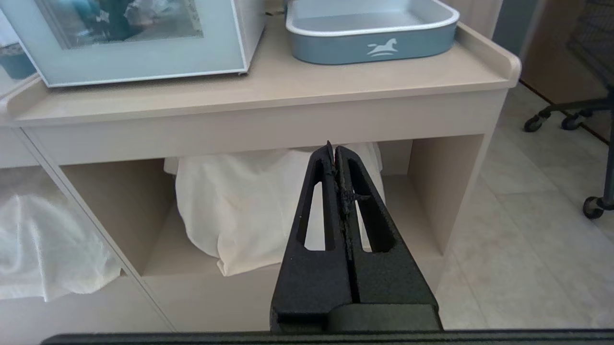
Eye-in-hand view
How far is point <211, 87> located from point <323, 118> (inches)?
roughly 8in

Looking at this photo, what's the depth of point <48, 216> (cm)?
Roughly 80cm from the viewpoint.

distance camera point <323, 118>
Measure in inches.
Maybe 21in.

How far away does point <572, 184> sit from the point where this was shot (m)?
It's roughly 1.51m from the lens.

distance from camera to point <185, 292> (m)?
Somewhere near 0.89m.

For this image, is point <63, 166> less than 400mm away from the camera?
No.

